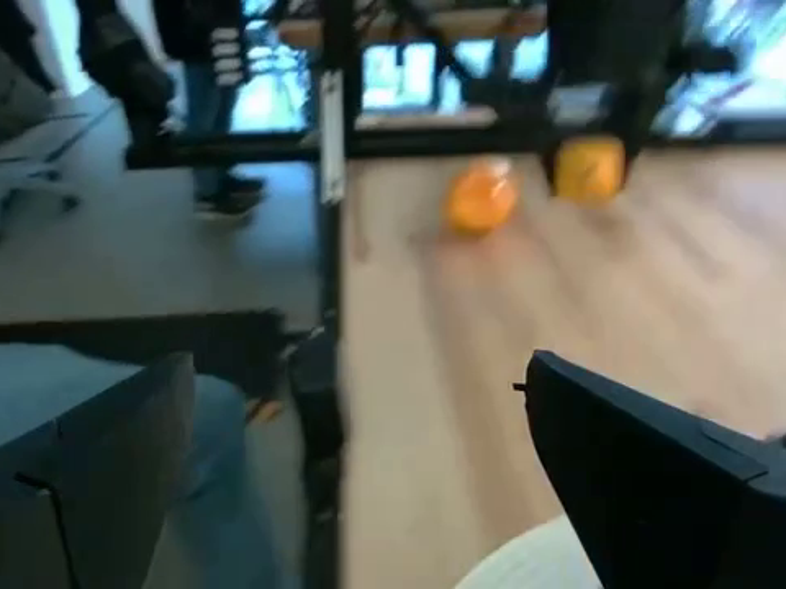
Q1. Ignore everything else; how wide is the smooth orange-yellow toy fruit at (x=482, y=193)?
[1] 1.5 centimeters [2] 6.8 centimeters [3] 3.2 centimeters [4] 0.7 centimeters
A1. [2] 6.8 centimeters

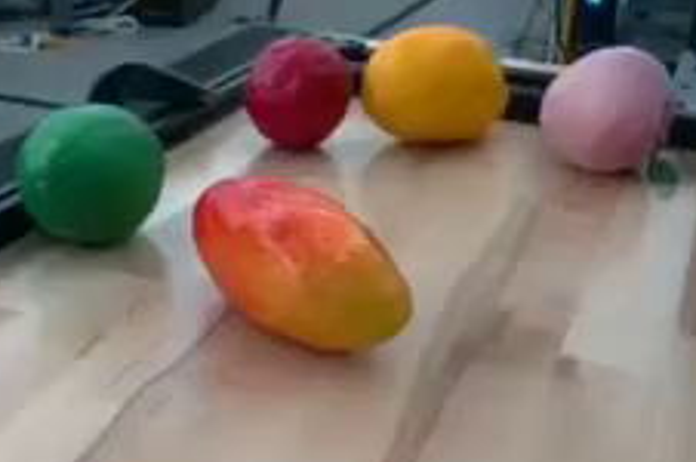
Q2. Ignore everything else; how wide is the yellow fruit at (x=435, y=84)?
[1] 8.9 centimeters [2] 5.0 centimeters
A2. [1] 8.9 centimeters

